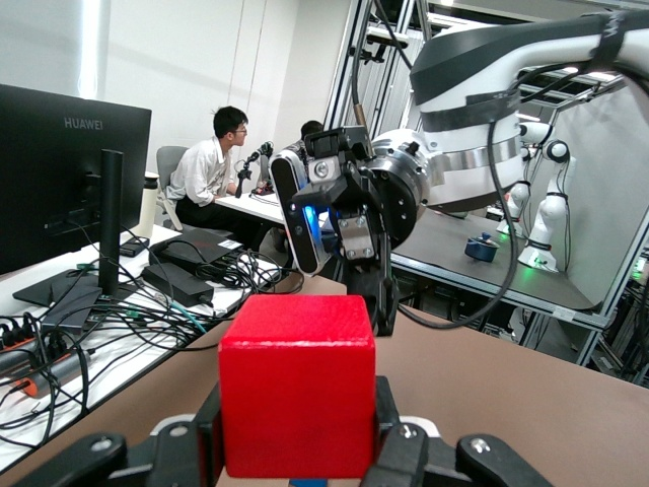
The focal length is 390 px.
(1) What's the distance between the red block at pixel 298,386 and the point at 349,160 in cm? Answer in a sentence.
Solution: The distance of the red block at pixel 298,386 from the point at 349,160 is about 28.6 cm.
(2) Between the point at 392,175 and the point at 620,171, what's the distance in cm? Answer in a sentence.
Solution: The distance from the point at 392,175 to the point at 620,171 is 219.4 cm.
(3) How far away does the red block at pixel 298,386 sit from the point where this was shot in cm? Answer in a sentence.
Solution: By my estimate, the red block at pixel 298,386 is 12.2 cm from the camera.
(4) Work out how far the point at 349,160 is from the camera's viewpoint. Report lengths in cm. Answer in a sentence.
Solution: The distance from the camera to the point at 349,160 is 37.7 cm.
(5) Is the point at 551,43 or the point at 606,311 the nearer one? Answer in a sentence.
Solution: Between the point at 551,43 and the point at 606,311, the lens is nearest to the point at 551,43.
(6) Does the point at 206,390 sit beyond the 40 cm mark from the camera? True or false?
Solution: true
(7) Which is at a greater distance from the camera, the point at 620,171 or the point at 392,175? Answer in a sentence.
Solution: Of the point at 620,171 and the point at 392,175, the one sitting further away is the point at 620,171.
